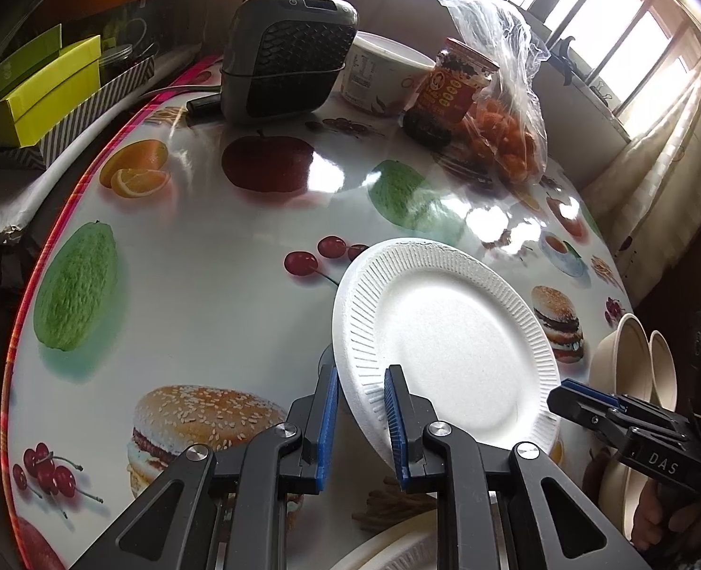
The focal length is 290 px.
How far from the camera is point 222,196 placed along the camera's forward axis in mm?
186

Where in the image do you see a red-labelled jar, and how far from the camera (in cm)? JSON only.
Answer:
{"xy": [450, 92], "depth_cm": 24.8}

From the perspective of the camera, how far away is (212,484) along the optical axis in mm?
59

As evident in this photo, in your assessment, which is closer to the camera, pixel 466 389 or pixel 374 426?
pixel 374 426

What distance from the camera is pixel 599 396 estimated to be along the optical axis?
13.7cm

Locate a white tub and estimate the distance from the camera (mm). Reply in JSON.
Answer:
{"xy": [379, 73], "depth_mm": 263}

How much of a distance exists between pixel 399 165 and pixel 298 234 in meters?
0.14

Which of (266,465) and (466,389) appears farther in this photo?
(466,389)

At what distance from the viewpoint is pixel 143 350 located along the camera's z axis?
0.408 feet

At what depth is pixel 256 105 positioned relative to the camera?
0.21 meters

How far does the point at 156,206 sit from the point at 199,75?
252 mm

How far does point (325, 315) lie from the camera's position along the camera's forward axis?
0.549 ft

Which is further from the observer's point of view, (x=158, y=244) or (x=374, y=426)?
(x=158, y=244)

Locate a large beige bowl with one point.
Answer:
(629,356)

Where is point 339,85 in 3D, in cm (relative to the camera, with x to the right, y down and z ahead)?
(-1.8, -27.8, 33.5)

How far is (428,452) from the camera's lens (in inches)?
2.80

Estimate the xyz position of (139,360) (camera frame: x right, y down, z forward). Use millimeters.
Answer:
(-112, 38, 121)

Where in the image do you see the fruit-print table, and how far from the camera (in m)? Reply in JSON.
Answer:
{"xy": [194, 275], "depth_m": 0.153}

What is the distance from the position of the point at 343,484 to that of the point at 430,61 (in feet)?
1.37

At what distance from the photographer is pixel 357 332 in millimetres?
137

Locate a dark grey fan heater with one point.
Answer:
[284, 54]

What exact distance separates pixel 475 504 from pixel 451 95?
0.34 metres

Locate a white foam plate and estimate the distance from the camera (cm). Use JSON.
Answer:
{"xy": [454, 356], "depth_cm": 16.5}
